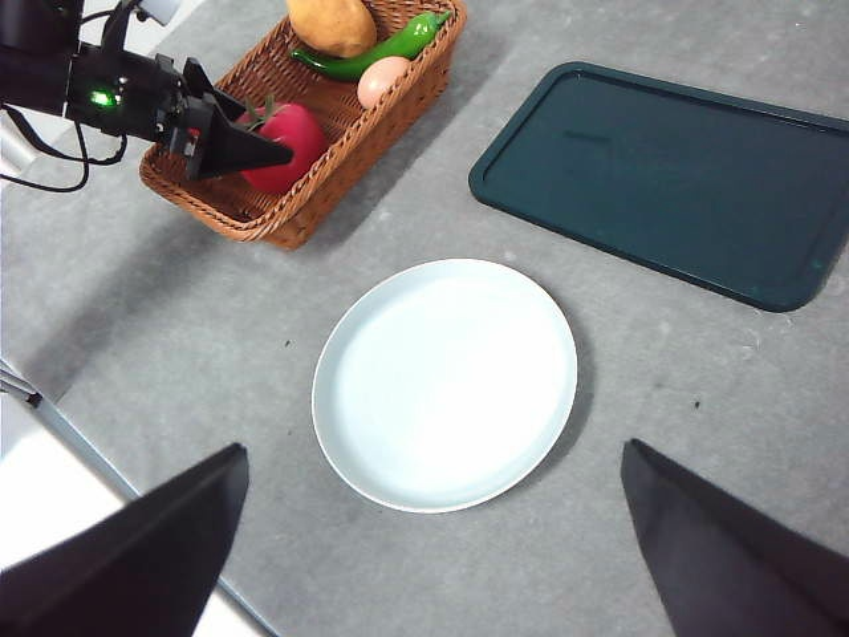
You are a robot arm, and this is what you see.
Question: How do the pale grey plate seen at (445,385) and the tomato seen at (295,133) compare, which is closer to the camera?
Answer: That would be the pale grey plate.

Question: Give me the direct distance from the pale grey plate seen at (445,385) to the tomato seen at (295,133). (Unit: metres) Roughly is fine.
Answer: 0.25 m or so.

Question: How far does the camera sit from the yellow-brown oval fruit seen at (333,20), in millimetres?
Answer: Its depth is about 556 mm.

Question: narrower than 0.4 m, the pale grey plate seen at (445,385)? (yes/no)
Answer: Yes

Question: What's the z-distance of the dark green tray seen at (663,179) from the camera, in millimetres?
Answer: Somewhere near 448 mm.

